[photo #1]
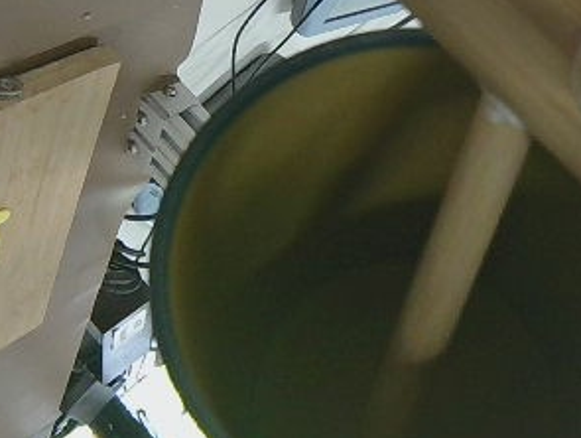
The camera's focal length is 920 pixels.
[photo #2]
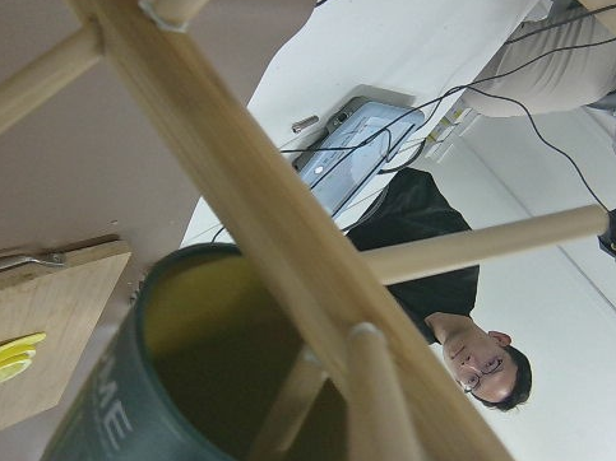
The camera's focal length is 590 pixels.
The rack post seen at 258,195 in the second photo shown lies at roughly 6 inches from the camera.
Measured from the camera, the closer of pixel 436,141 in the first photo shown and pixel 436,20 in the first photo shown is pixel 436,20 in the first photo shown.
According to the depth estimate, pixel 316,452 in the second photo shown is 6 inches from the camera.
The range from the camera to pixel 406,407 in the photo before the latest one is 6 inches.
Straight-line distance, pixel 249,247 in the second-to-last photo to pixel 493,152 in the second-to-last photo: 2 inches.
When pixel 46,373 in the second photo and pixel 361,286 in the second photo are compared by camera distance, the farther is pixel 46,373 in the second photo.
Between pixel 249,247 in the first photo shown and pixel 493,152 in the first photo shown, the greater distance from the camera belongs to pixel 249,247 in the first photo shown.
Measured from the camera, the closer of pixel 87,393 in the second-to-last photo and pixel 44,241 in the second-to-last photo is pixel 44,241 in the second-to-last photo.
